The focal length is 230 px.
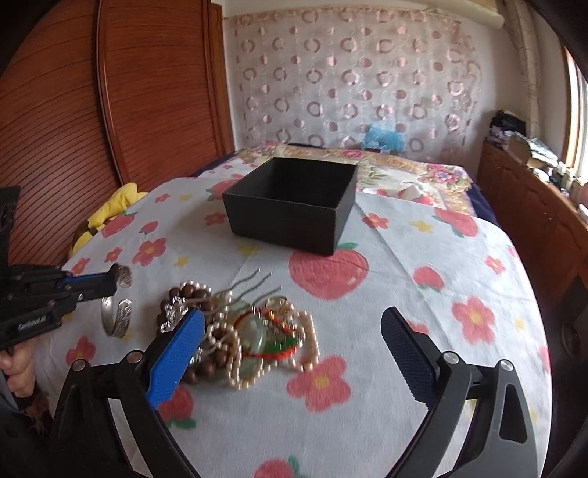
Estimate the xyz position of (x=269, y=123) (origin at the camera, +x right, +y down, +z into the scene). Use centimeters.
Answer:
(-22.7, -121.6, 198.1)

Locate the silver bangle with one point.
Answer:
(119, 316)

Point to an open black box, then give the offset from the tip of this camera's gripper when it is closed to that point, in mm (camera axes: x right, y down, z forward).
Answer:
(294, 206), offset (1, -75, 79)

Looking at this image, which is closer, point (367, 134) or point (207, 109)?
point (207, 109)

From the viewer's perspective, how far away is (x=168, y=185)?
1.414 ft

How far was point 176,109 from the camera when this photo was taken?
870 millimetres

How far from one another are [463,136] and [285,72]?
5.541 feet

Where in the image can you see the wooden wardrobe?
[110, 110]

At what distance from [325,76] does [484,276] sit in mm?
2025

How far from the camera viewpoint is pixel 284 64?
1551 millimetres

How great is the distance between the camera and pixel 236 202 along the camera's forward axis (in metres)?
0.234

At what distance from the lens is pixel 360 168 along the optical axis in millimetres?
1129

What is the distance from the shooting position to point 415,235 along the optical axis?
0.249 meters

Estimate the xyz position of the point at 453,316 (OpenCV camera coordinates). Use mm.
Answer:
(145, 62, 160)

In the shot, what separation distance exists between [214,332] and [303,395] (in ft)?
0.250

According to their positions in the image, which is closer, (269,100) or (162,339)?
(162,339)

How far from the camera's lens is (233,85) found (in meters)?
1.795

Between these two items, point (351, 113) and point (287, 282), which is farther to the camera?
point (351, 113)

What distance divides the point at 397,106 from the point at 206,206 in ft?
6.385

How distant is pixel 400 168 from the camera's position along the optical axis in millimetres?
1113
